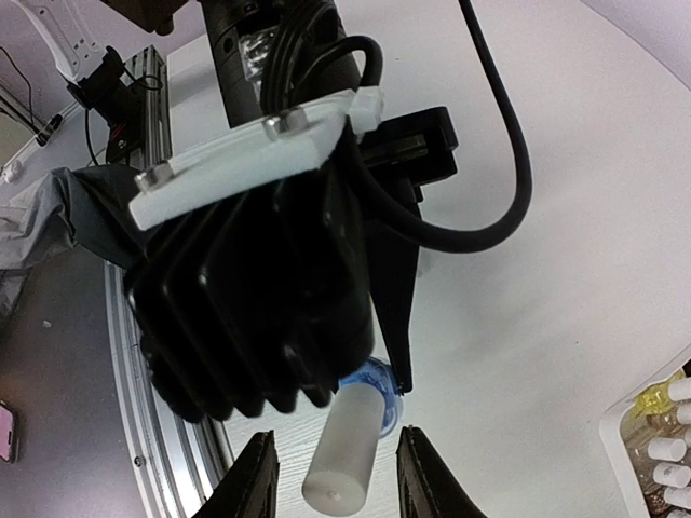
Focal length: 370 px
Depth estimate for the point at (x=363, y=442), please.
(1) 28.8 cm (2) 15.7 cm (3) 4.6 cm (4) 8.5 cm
(4) 8.5 cm
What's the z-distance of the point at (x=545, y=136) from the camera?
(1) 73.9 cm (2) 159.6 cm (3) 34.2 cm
(3) 34.2 cm
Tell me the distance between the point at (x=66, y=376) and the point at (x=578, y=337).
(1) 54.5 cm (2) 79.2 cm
(1) 54.5 cm
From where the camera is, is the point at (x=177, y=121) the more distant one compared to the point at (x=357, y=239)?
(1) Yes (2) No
(1) Yes
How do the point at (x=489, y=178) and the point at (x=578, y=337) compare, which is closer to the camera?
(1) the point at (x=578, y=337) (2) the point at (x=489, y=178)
(1) the point at (x=578, y=337)
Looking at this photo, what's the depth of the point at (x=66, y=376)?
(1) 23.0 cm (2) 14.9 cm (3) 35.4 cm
(3) 35.4 cm
